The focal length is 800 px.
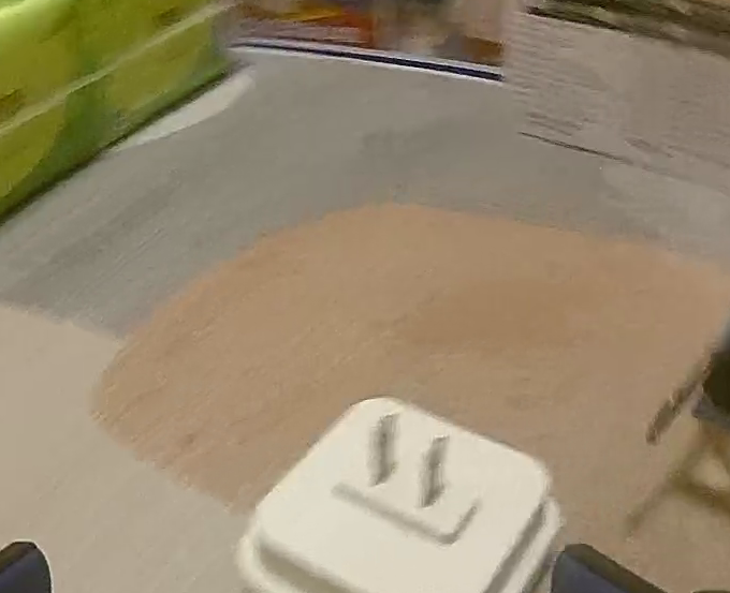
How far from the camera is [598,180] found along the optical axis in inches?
14.36

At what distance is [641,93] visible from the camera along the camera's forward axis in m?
0.362

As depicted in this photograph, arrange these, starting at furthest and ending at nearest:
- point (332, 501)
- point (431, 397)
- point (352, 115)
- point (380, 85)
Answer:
point (380, 85)
point (352, 115)
point (431, 397)
point (332, 501)

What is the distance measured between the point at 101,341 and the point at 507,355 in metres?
0.139

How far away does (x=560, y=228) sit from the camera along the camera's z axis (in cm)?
32.8

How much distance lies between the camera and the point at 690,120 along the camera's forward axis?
13.96 inches

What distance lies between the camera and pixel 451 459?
0.184 meters

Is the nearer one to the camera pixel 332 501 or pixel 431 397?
pixel 332 501

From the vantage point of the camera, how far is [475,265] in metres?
0.305

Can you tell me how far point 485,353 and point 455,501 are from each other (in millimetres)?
96

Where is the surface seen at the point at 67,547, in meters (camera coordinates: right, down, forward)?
(-0.080, 0.067, 0.197)

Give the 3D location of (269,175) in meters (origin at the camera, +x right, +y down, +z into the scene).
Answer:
(-0.044, -0.057, 0.372)

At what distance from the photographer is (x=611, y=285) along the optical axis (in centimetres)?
29.2

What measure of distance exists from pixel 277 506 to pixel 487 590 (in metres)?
0.050

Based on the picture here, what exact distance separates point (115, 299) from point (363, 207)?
0.114 metres

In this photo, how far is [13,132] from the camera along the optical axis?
13.25 inches

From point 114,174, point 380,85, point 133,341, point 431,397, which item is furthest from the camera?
point 380,85

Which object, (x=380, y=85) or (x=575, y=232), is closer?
(x=575, y=232)

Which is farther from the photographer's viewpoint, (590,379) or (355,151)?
(355,151)

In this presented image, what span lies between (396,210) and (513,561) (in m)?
0.197

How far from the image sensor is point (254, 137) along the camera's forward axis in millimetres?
406

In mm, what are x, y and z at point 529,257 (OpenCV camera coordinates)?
(64, -16, 308)

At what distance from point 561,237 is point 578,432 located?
113mm
